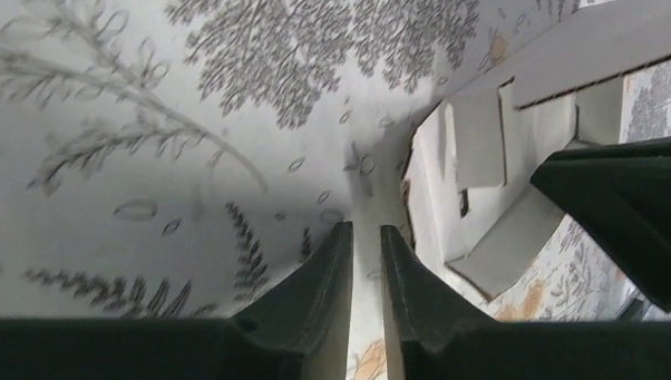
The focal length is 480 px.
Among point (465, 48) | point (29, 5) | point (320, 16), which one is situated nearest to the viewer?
point (29, 5)

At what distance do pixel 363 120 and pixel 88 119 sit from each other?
78 millimetres

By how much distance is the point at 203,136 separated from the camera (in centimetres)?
11.3

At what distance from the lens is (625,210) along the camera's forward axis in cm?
19.4

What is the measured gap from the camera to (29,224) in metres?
0.094

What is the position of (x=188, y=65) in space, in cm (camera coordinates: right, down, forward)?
(-3.2, -2.7, 10.7)

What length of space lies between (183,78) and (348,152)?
2.23 inches

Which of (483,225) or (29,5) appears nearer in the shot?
(29,5)

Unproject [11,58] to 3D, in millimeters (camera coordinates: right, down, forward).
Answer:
(-55, -23, 85)

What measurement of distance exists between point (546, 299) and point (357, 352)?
0.617 ft

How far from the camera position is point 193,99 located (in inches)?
4.30

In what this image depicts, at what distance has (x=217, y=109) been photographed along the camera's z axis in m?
0.114

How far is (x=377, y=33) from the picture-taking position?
144 mm

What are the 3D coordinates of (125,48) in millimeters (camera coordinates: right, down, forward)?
(-41, -28, 97)

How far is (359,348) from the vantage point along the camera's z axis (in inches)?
6.91

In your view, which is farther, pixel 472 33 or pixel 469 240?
pixel 469 240

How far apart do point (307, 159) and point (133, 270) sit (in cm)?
5.2

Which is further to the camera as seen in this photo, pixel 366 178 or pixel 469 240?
pixel 469 240

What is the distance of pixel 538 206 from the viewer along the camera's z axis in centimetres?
22.1

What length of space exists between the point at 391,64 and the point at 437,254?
0.251 feet

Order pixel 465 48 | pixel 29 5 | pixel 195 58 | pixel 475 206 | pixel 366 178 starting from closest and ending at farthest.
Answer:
pixel 29 5, pixel 195 58, pixel 366 178, pixel 465 48, pixel 475 206

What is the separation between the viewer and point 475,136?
0.181 meters

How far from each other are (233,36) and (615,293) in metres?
0.474
